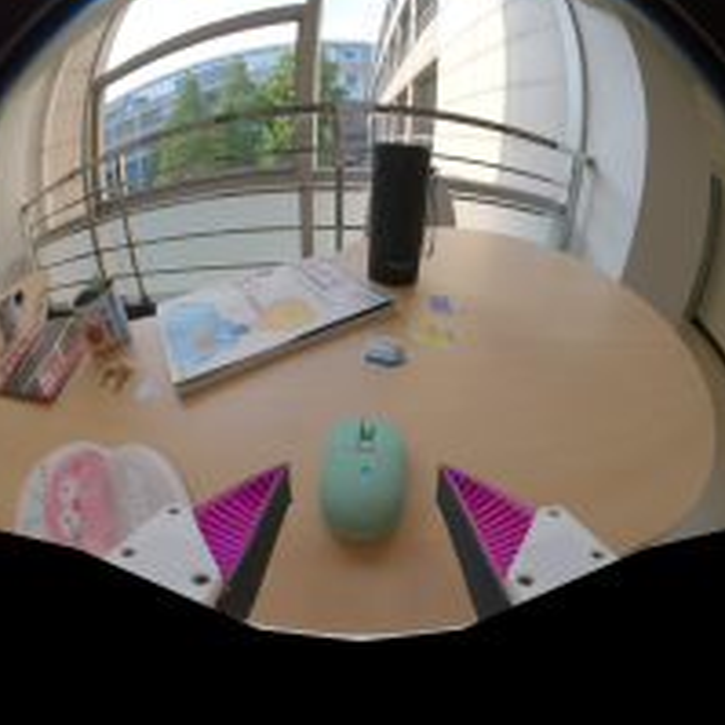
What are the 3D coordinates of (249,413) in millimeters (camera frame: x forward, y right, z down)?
(271, -101, 46)

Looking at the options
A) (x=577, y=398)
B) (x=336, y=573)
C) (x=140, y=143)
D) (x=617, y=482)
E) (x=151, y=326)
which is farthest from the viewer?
(x=140, y=143)

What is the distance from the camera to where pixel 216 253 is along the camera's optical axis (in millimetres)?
1599

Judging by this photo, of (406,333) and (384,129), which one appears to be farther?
(384,129)

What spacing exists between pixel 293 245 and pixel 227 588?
1.714 meters

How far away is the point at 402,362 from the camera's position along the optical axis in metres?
0.333

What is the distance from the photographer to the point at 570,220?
1.444 metres

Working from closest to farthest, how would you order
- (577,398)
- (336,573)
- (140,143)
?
(336,573) < (577,398) < (140,143)

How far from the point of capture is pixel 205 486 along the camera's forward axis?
0.210 m

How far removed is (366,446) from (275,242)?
1608 mm

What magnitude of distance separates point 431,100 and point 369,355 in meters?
1.633

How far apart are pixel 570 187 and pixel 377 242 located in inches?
66.30

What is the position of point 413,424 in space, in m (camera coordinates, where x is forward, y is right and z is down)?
(0.270, 0.044, 0.054)

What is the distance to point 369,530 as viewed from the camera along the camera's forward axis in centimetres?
17.6

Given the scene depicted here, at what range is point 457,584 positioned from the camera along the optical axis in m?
0.163

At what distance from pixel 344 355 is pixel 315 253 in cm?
142.2

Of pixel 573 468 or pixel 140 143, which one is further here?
pixel 140 143

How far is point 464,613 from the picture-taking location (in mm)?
145

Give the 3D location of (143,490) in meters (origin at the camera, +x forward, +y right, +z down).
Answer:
(0.177, -0.159, 0.095)

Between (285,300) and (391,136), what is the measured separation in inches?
52.28

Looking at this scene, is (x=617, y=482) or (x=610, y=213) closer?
(x=617, y=482)

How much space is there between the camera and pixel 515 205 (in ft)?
4.838

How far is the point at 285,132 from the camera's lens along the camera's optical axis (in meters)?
1.231
